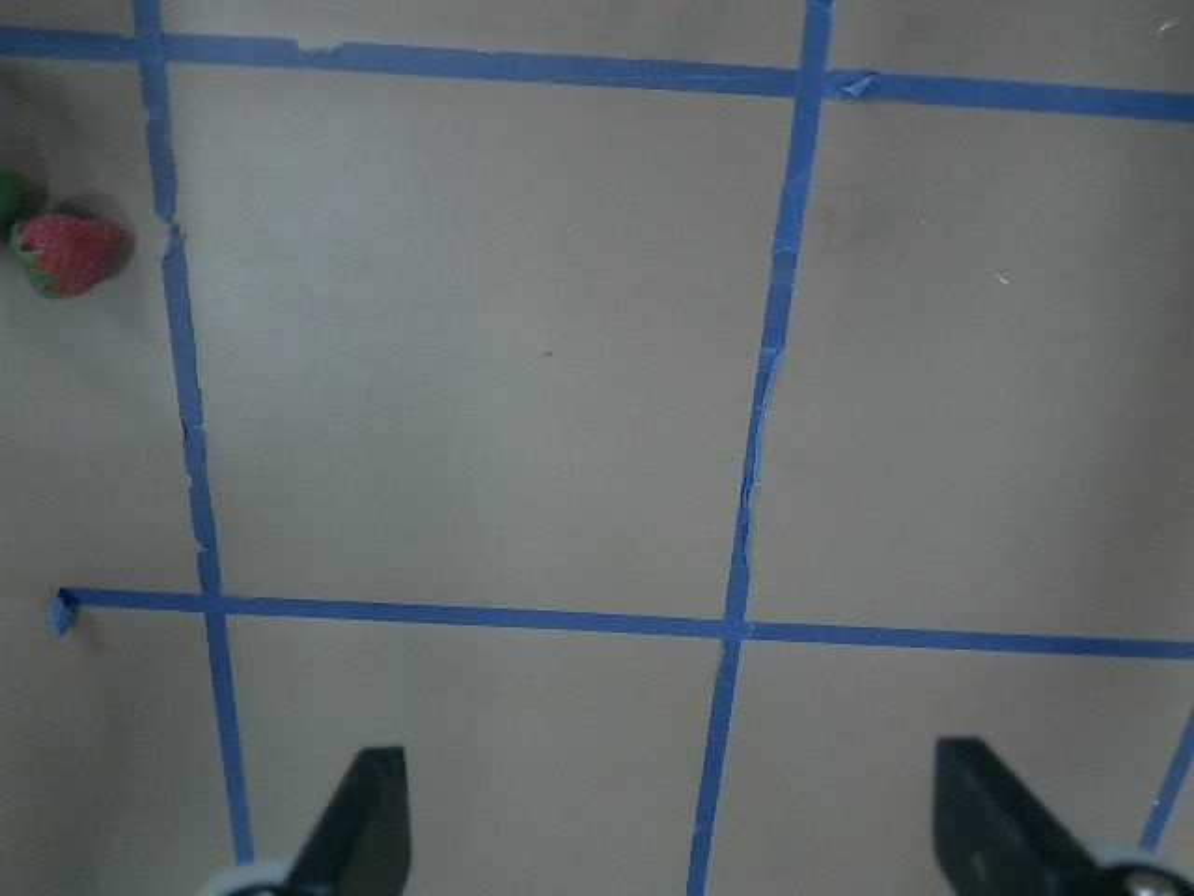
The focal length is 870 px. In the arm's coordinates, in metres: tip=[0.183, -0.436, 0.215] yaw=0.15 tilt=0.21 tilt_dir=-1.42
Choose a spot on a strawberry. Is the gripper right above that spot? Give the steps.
Strawberry: pixel (68, 252)
Spot straight below the gripper: (631, 425)
Gap right in the picture ≈ -0.210 m
Gap up in the picture ≈ 0.080 m
Picture right, in the arm's axes = (cos(yaw), sin(yaw)) = (cos(0.15), sin(0.15)) = (0.989, 0.149)
Picture up, in the arm's axes = (-sin(yaw), cos(yaw)) = (-0.149, 0.989)
Move = gap right × picture right + gap up × picture up = -0.210 × (0.989, 0.149) + 0.080 × (-0.149, 0.989) = (-0.220, 0.048) m
Goal = tip + move = (0.183, -0.436) + (-0.220, 0.048) = (-0.037, -0.388) m
Distance to move = √((-0.220)² + 0.048²) = 0.225 m
Lined up (within 0.02 m)? 0.225 ≥ 0.02, so no
